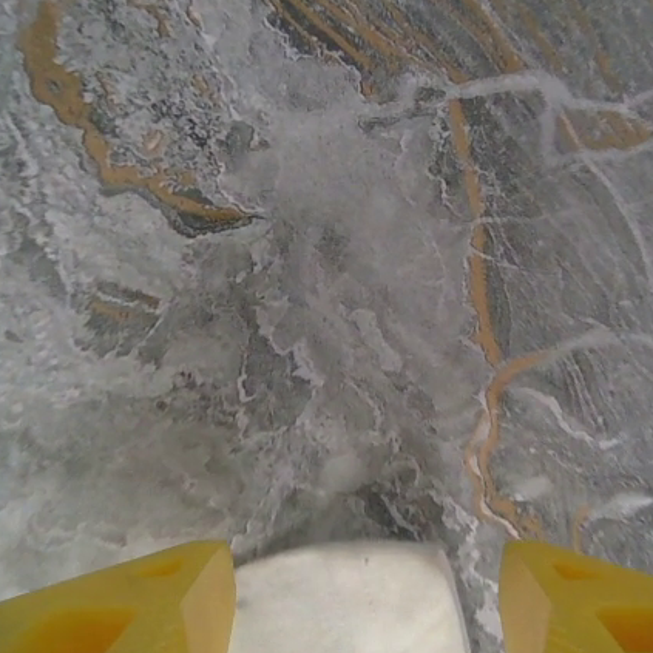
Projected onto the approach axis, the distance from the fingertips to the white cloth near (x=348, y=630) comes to 0.012 m.
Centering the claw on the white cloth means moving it 0.003 m left and 0.027 m down.
